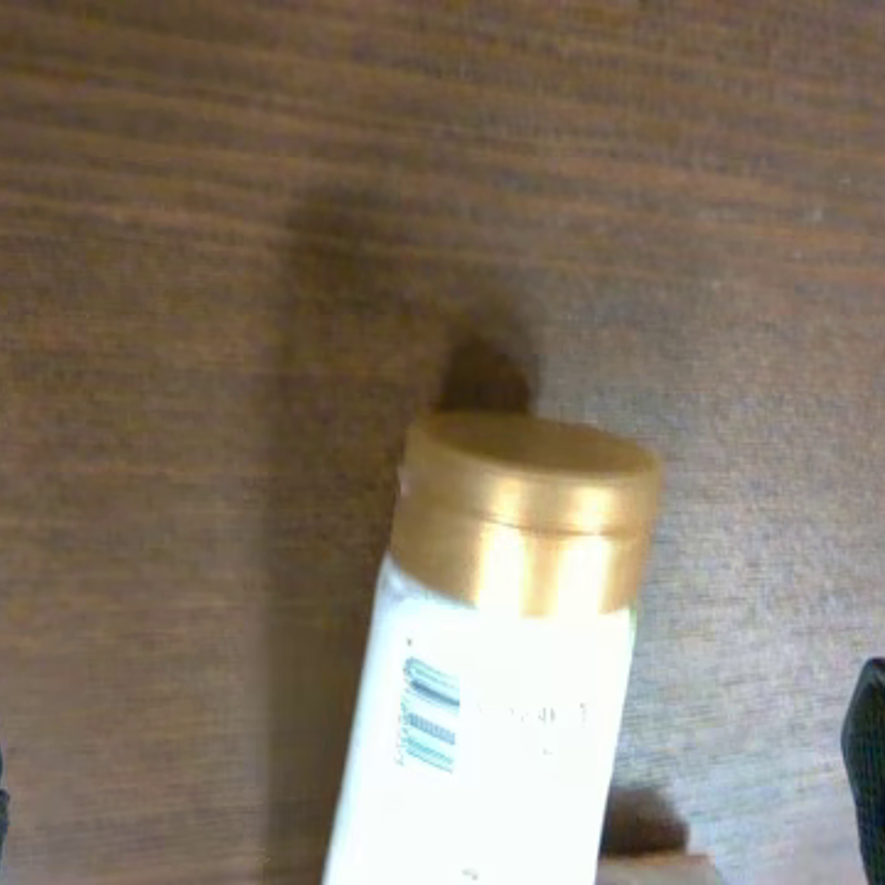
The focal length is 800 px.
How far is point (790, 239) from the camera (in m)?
0.18
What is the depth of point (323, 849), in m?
0.20
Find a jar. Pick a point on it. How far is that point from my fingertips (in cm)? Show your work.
Where the fingertips would meet: pixel (396, 726), depth ≈ 9.5 cm
Jar: pixel (502, 635), depth ≈ 13.7 cm
Forward = object depth - fingertip depth = 13.7 - 9.5 = 4.2 cm
Right of the fingertips ≈ 1.8 cm
Down from the fingertips ≈ -0.1 cm
Straight-line distance = √(forward² + right² + down²) = √(4.2² + 1.8² + (-0.1)²) = 4.6 cm
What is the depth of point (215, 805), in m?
0.19
